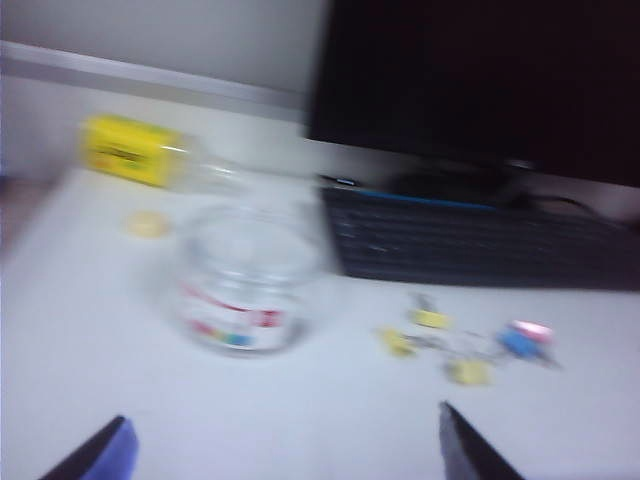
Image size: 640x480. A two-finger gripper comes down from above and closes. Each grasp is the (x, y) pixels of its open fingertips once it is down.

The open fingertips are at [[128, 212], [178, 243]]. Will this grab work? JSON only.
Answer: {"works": true}

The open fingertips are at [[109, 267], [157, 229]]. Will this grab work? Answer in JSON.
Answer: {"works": false, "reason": "finger_hits_object"}

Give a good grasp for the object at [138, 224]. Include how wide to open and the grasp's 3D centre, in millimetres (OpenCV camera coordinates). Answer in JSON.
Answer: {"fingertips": [[120, 221], [176, 235]], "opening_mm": 51, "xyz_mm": [-162, -12, 410]}

